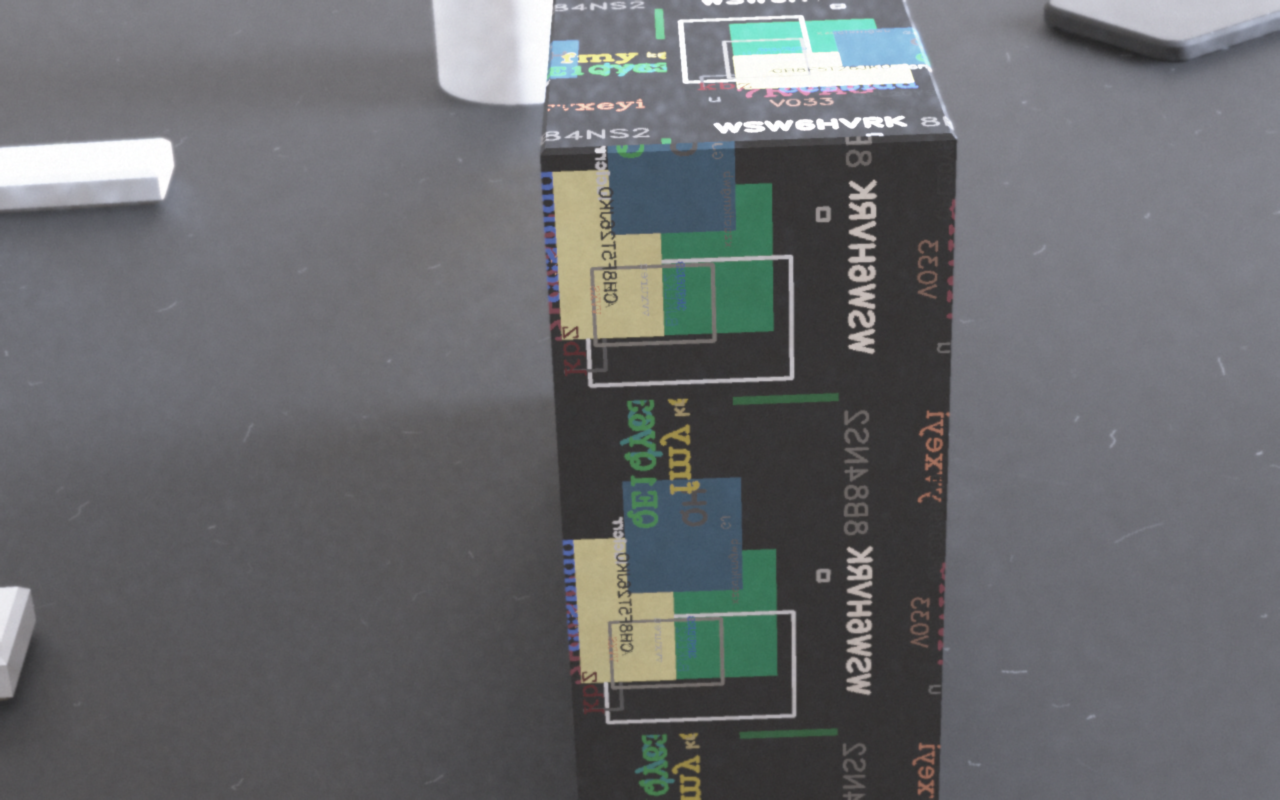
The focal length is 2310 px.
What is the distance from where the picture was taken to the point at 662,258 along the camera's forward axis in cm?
34.2

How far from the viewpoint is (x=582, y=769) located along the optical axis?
0.384 meters

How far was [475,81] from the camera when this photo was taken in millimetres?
807

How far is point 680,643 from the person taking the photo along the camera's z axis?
1.225ft

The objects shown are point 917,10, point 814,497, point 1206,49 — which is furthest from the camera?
point 917,10

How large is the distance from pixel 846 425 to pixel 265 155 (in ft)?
1.483

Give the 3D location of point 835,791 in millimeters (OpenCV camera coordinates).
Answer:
(33, 65, 387)

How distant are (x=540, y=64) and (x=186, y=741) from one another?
38.2 centimetres

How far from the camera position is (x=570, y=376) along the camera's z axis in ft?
1.152

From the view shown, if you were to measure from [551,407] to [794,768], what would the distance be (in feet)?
0.748

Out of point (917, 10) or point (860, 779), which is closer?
point (860, 779)

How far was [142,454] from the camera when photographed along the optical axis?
584mm

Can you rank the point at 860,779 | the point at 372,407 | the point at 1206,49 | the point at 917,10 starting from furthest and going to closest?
the point at 917,10 > the point at 1206,49 > the point at 372,407 > the point at 860,779

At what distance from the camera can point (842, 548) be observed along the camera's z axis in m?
0.365

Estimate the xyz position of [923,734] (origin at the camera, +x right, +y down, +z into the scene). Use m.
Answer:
(0.047, 0.055, 0.382)

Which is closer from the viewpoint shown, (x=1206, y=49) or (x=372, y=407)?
(x=372, y=407)

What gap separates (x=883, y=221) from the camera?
13.39 inches

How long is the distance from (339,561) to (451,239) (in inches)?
7.41

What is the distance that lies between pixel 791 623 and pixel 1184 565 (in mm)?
177

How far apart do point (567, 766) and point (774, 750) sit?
0.284 feet

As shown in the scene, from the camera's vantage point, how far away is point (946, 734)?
0.465m

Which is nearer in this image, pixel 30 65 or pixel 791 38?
pixel 791 38

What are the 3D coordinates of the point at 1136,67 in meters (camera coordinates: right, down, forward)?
(0.175, -0.117, 0.817)
